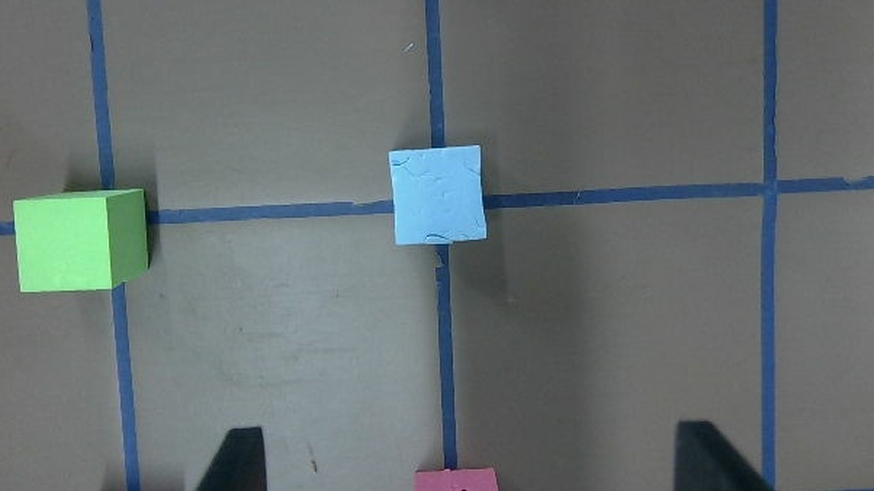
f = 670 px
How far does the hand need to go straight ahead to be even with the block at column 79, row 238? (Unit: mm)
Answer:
271
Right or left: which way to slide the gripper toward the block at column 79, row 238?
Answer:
left
